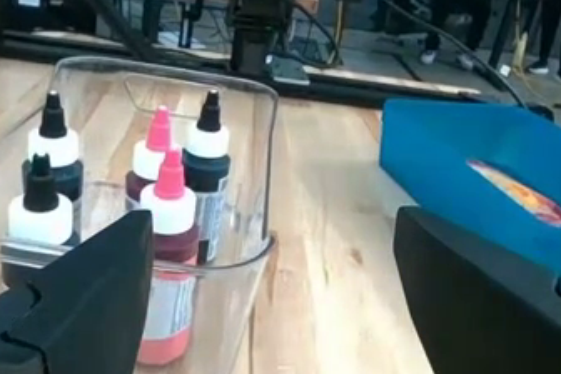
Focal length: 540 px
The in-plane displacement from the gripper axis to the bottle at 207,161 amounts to 3 cm left and 7 cm down.
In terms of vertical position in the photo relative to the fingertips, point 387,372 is further down.
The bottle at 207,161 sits 33 cm from the camera.
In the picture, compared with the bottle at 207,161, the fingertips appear lower.
